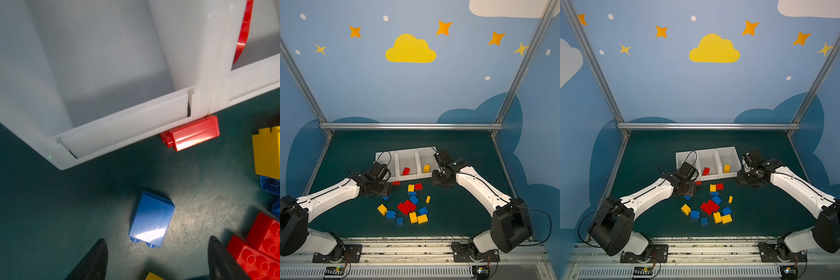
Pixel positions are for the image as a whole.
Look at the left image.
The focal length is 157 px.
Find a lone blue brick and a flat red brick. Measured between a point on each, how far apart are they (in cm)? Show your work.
Lone blue brick: pixel (151, 218), depth ~ 14.1 cm
Flat red brick: pixel (192, 132), depth ~ 12.3 cm
Offset across the image ~ 7.7 cm
Depth offset = 14.1 - 12.3 = 1.8 cm
Distance = sqrt(offset across the image**2 + depth offset**2) = sqrt(7.7**2 + 1.8**2) = 7.9 cm
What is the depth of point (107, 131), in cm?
10.7
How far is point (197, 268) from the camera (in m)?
0.17
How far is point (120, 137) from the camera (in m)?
0.11
